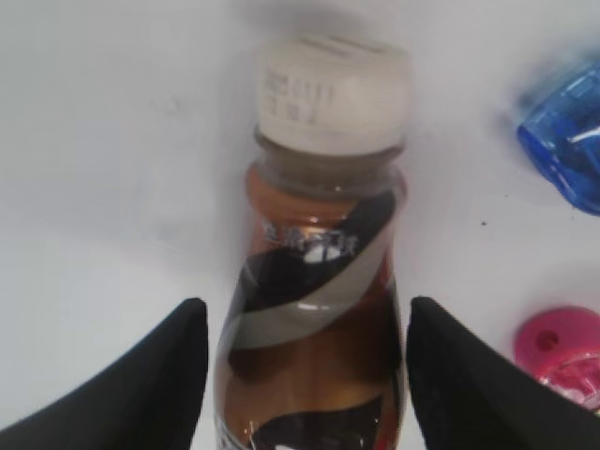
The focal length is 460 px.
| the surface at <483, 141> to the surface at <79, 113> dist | 114 millimeters. |
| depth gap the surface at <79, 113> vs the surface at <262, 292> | 21 millimeters. |
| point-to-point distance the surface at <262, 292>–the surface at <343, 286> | 20 millimeters. |
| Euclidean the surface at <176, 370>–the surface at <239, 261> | 65 millimeters. |
